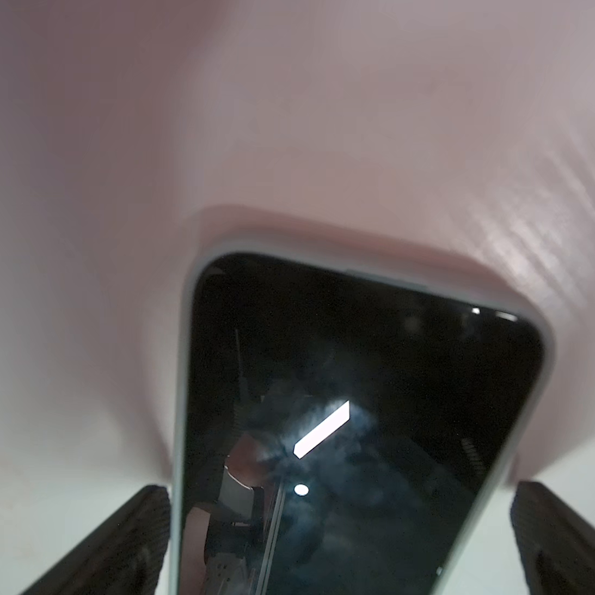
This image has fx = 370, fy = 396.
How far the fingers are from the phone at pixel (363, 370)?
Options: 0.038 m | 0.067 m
0.038 m
